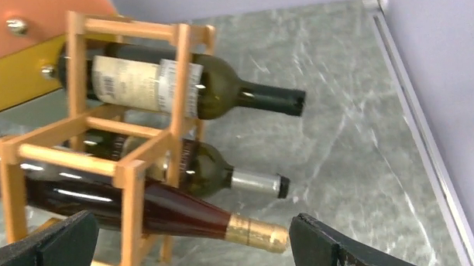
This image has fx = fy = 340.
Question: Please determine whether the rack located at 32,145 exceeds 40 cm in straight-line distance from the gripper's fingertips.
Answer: no

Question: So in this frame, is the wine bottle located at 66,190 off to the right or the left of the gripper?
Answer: left

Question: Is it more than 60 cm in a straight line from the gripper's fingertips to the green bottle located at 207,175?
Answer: no

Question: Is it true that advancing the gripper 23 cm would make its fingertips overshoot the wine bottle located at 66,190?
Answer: yes

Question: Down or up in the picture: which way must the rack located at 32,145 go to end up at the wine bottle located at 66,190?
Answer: down

